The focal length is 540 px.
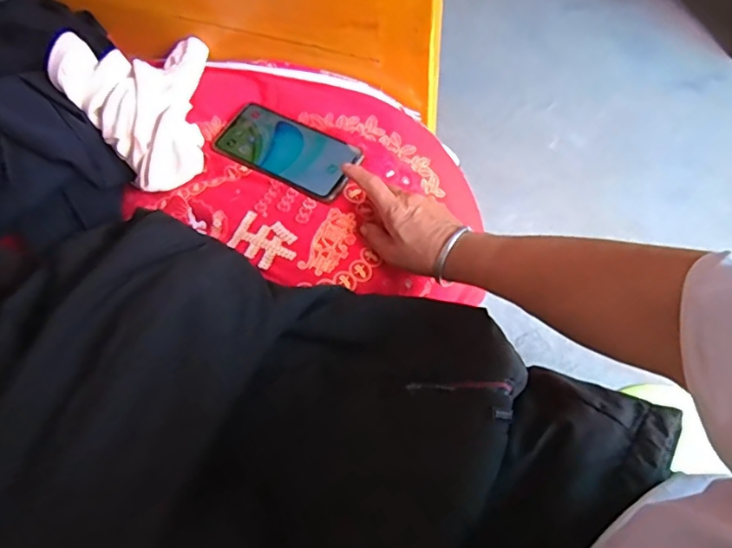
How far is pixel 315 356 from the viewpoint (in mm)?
445

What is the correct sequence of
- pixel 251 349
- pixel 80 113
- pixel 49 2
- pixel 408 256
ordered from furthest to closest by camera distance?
pixel 49 2, pixel 80 113, pixel 408 256, pixel 251 349

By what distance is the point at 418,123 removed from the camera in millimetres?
610

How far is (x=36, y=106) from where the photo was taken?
1.902 ft

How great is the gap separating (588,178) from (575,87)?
1.047 feet

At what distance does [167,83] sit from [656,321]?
1.815ft

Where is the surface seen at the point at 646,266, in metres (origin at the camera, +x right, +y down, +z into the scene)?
(0.181, -0.005, 0.349)

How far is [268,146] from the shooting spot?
1.946 feet

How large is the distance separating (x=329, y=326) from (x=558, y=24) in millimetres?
1361

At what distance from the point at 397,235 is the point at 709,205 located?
99.9 cm

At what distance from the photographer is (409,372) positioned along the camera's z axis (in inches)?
17.57

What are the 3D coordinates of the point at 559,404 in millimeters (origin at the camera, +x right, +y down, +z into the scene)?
(173, 116, 484)

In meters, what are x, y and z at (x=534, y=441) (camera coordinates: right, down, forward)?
(0.144, 0.143, 0.462)

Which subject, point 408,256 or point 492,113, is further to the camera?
point 492,113

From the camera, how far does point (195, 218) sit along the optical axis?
0.567 m

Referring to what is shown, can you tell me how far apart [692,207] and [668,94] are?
1.178 feet

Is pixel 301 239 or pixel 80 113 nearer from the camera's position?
pixel 301 239

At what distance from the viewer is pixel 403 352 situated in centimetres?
45.5

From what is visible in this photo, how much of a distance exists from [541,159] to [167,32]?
35.13 inches

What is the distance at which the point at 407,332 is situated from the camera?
0.464 metres

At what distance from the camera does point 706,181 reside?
1.230 m

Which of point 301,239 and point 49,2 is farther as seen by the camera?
point 49,2

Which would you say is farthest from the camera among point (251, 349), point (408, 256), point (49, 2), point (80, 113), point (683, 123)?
point (683, 123)
